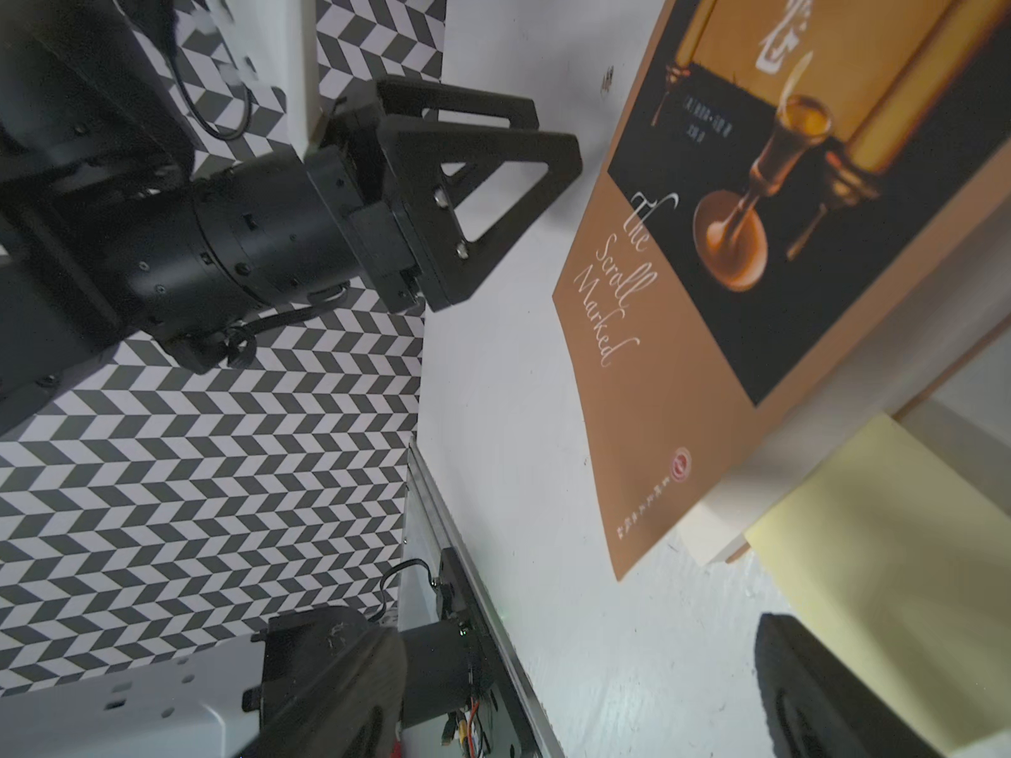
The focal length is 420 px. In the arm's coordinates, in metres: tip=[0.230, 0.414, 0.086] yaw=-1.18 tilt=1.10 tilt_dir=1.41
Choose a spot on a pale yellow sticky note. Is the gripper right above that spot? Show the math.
Pale yellow sticky note: at (929, 590)
Spot straight below the gripper: (541, 632)
Error right in the image: about 0.045 m
Error up in the image: about 0.010 m
Image right, in the arm's axes = (cos(yaw), sin(yaw)) = (cos(-1.18), sin(-1.18)) = (0.381, -0.925)
Image up, in the arm's axes = (-sin(yaw), cos(yaw)) = (0.925, 0.381)
Move = error right * image right + error up * image up = 0.045 * (0.381, -0.925) + 0.010 * (0.925, 0.381) = (0.026, -0.038) m
Goal = tip + move = (0.230, 0.414) + (0.026, -0.038) = (0.256, 0.376) m
Distance to move = sqrt(0.026^2 + (-0.038)^2) = 0.046 m
Lined up (within 0.02 m)? 0.046 >= 0.02, so no
